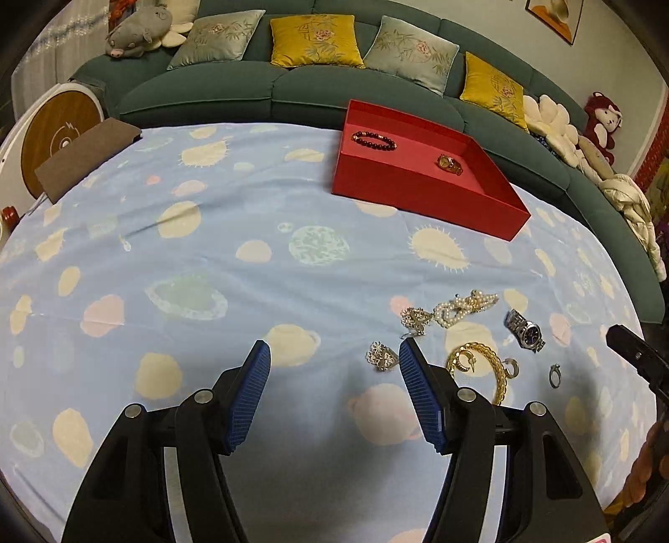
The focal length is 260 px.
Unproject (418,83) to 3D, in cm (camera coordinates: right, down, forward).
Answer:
(38.7, -92.5, 90.7)

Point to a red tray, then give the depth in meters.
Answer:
(418, 196), 0.252 meters

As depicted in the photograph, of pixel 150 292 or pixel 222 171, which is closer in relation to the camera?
pixel 150 292

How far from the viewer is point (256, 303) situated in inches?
6.97

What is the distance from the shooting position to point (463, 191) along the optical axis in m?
0.237

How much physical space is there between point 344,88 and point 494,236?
0.757 m

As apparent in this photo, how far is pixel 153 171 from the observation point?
24.9 cm

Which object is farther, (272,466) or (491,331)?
(491,331)

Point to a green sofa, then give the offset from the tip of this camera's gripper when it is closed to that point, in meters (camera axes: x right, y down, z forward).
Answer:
(293, 92), offset (-0.143, -0.668, 0.564)

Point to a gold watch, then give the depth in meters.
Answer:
(450,164), 0.350 meters

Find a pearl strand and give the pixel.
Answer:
[464,307]

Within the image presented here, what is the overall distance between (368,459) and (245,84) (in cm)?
101.3

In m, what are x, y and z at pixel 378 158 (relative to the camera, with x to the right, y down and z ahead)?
(0.059, -0.173, 0.334)

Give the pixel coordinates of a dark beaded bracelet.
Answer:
(374,141)

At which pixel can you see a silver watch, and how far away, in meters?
[526,330], 0.190 meters

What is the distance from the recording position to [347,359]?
16.4cm

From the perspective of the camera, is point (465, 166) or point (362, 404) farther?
point (465, 166)

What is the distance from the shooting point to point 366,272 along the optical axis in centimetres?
21.0

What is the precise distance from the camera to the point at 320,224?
23.4 centimetres

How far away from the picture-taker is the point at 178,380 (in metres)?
0.132

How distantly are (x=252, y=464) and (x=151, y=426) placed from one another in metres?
0.078

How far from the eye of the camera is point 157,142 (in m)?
0.296

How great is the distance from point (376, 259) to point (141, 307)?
0.644 ft
